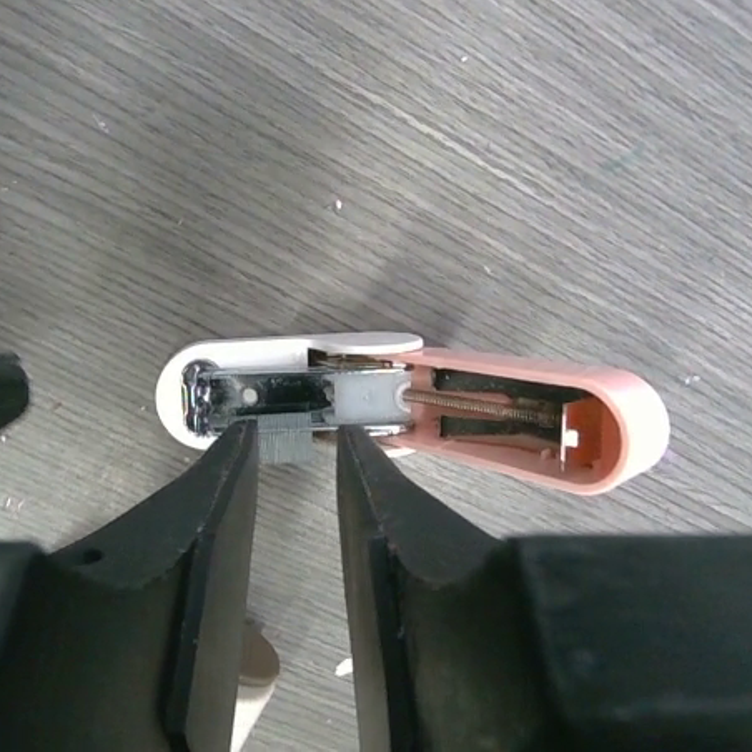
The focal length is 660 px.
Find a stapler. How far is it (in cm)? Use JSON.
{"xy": [578, 428], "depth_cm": 12.0}
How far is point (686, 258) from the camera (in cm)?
18.6
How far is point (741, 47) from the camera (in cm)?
17.8
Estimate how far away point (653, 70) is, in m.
0.176
